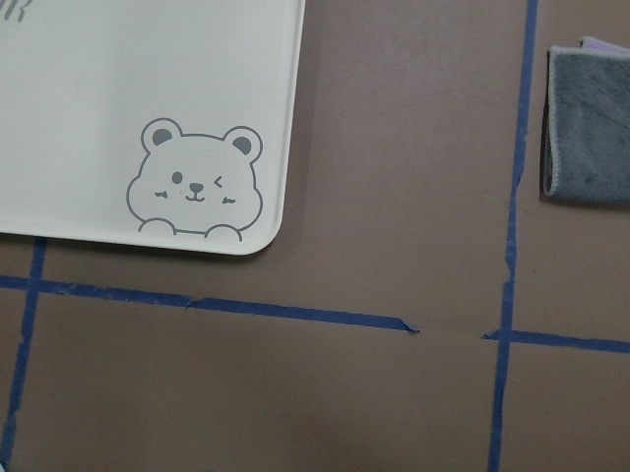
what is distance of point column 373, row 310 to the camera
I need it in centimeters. Maybe 38.5 cm.
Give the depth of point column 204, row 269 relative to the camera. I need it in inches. 15.0 in or so.
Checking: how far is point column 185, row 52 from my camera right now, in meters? I'd estimate 0.398 m.
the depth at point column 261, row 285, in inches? Point column 261, row 285 sits about 15.1 in away.
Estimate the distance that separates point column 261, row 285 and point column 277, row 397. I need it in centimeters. Estimated: 9.3 cm.
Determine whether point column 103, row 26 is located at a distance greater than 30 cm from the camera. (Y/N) Y
